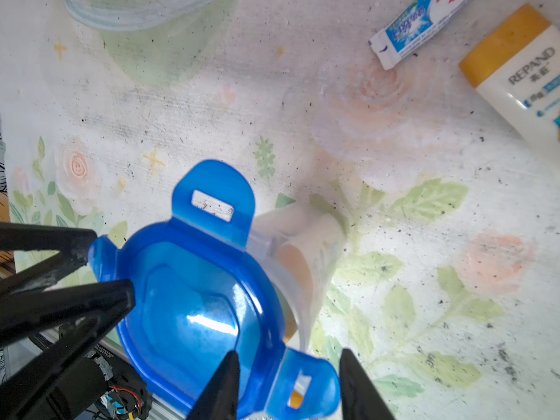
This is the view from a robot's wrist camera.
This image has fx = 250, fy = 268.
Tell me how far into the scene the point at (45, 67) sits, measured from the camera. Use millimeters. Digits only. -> 342
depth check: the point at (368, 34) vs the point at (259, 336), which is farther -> point at (368, 34)
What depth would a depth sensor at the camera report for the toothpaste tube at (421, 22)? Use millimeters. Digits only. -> 173
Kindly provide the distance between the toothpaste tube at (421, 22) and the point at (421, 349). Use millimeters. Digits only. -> 240
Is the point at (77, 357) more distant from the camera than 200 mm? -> no
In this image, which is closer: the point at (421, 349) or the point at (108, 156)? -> point at (421, 349)
